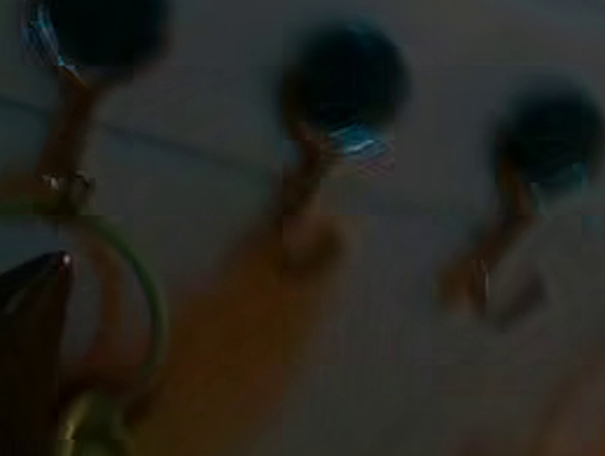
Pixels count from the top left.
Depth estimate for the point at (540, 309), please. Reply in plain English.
The depth of the point at (540, 309) is 0.195 meters.
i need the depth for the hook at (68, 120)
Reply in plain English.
From the look of it, the hook at (68, 120) is 0.153 meters from the camera.
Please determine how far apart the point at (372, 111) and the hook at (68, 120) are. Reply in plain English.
The direct distance between the point at (372, 111) and the hook at (68, 120) works out to 0.052 meters.
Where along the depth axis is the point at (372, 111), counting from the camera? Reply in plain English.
The point at (372, 111) is at a depth of 0.168 meters.
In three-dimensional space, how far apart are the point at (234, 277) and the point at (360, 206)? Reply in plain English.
Going straight from the point at (234, 277) to the point at (360, 206) covers 0.026 meters.
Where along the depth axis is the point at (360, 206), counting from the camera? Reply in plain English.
Measured from the camera, the point at (360, 206) is 0.174 meters away.
